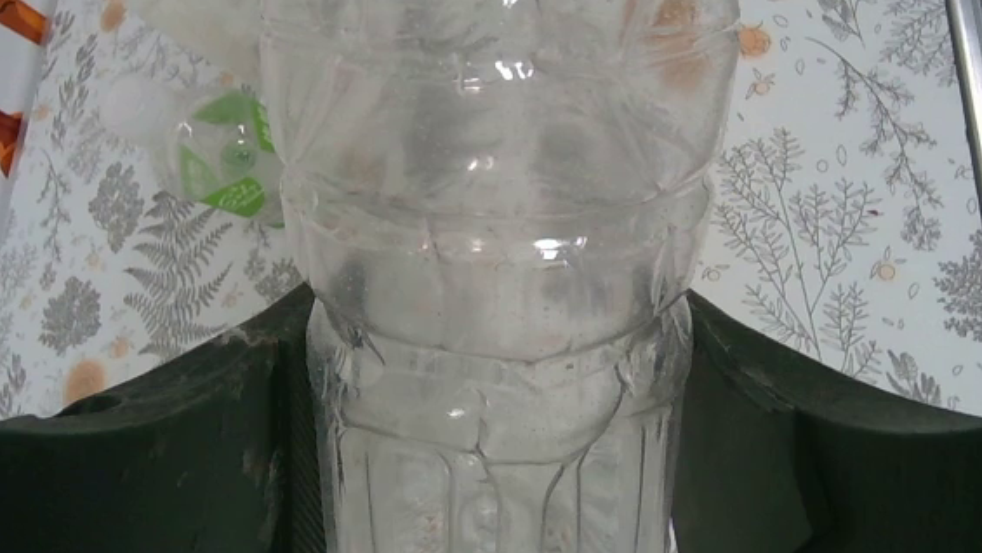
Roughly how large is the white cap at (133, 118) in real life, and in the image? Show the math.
Actual size: about 3.1 cm
Opposite edges: (123, 138), (153, 82)
Size in the image = sqrt((153 - 123)^2 + (138 - 82)^2) = 64 px
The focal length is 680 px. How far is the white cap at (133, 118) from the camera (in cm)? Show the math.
Distance from the camera = focal length * actual size / size in the image = 680 * 3.1 / 64 = 32.9 cm
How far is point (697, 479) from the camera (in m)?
0.102
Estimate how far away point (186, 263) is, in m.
0.495
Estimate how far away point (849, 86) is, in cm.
36.9
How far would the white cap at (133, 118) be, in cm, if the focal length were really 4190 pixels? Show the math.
Distance from the camera = focal length * actual size / size in the image = 4190 * 3.1 / 64 = 203.0 cm
